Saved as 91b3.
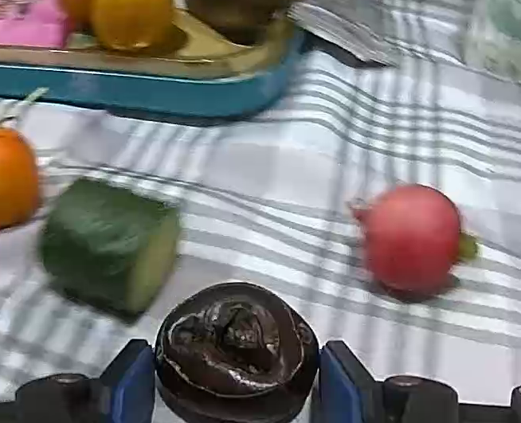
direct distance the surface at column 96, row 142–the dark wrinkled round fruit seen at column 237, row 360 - 0.16 m
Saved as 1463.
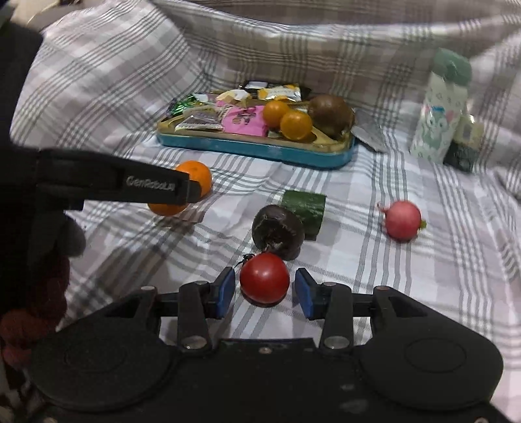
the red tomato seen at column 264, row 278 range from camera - 0.13 m
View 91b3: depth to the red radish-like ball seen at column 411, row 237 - 0.18 m
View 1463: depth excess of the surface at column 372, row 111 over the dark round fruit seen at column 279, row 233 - 0.22 m
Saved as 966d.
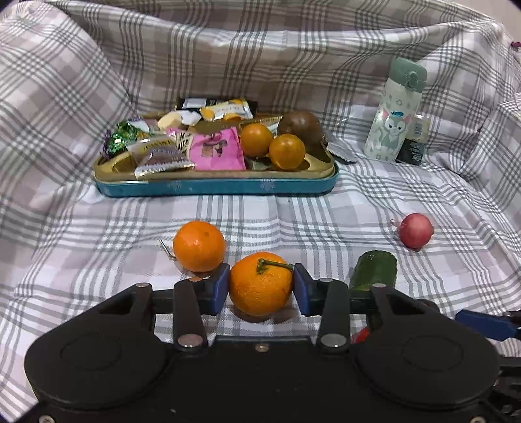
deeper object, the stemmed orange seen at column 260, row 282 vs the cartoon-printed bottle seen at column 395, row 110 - The cartoon-printed bottle
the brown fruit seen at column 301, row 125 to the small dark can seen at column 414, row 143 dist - 0.23 m
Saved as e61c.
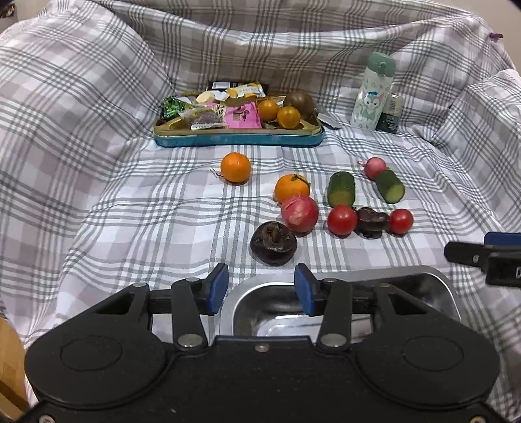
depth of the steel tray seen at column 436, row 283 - 0.21 m
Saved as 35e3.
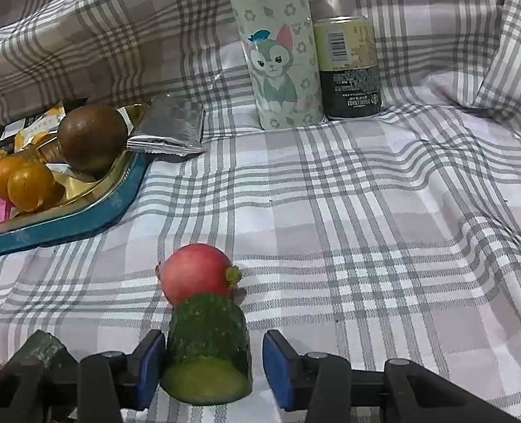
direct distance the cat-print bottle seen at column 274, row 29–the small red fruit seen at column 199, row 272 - 0.21 m
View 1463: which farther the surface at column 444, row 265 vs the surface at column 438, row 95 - The surface at column 438, row 95
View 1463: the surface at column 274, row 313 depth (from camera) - 0.16 m
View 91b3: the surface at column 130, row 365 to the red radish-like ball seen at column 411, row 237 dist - 0.10 m
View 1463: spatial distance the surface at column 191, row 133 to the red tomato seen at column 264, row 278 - 0.26 m
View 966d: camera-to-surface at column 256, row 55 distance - 0.31 m
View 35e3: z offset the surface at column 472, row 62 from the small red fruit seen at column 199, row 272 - 0.13 m
